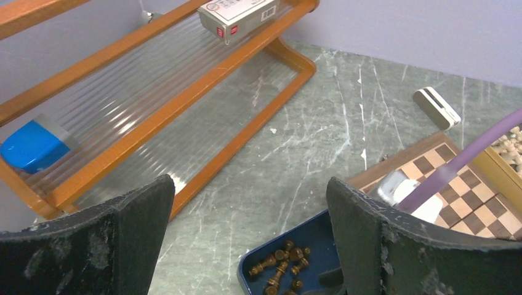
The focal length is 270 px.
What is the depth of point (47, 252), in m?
0.061
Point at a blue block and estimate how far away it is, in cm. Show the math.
Location: (28, 147)
Opposite edges: (23, 126), (50, 166)
Apparent size = √((50 - 23)² + (166 - 126)²) = 48 px
Physical size ≈ 4.8 cm
Depth = focal length · physical size / apparent size = 270 · 4.8 / 48 = 27.0 cm
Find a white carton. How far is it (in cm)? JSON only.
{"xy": [237, 12], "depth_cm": 36.6}
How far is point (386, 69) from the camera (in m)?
0.633
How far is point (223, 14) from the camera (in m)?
0.360
